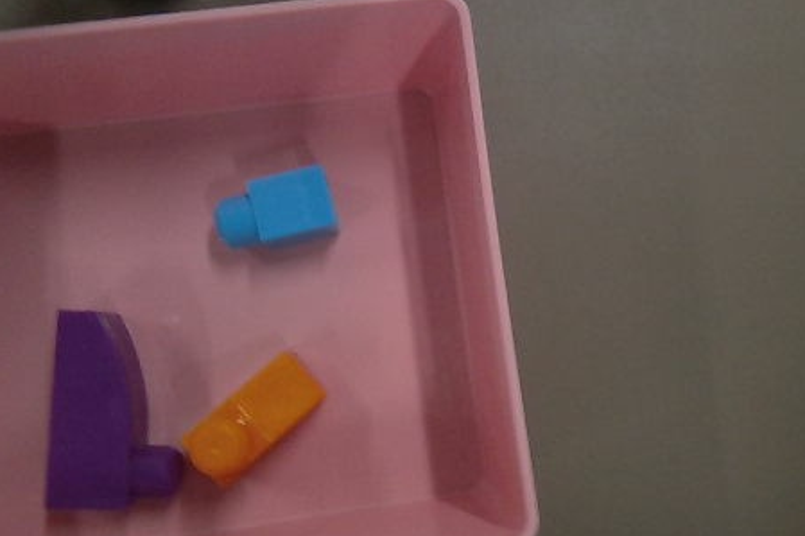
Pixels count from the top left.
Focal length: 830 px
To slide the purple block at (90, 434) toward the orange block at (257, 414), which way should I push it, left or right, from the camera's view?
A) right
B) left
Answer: A
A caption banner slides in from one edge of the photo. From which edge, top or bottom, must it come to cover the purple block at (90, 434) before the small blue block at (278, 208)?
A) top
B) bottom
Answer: B
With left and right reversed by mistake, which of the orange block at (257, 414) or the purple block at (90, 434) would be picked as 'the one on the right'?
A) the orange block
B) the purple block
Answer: B
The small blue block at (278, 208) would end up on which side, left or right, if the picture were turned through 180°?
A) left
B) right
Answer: B
